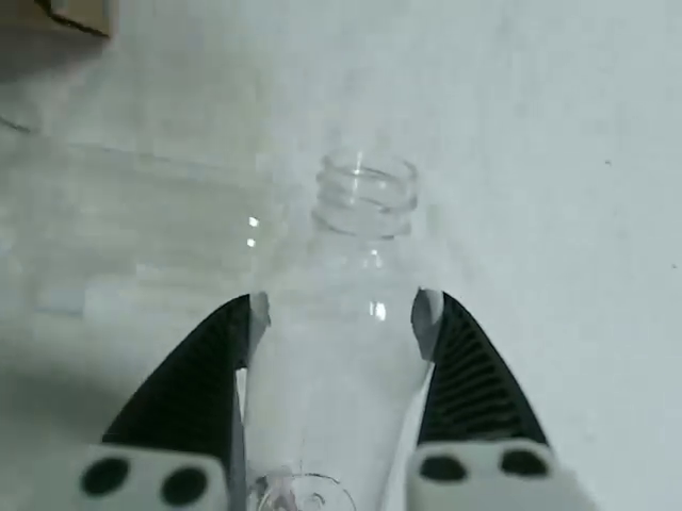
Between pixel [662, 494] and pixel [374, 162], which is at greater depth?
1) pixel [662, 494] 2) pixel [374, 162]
1
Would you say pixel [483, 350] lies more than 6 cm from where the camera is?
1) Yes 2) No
1
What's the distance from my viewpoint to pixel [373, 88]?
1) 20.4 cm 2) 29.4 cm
1
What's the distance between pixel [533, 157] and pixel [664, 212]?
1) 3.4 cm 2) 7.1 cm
2
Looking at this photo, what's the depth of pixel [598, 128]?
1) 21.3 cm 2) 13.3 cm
1
